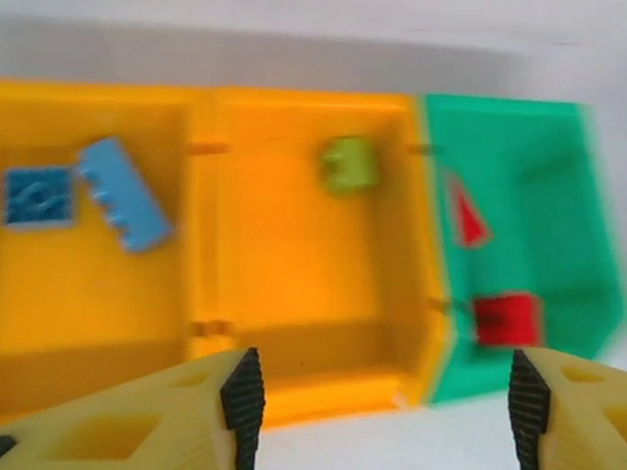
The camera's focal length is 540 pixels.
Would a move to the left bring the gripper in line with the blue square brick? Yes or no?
yes
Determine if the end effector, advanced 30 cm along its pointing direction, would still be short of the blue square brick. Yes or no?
no
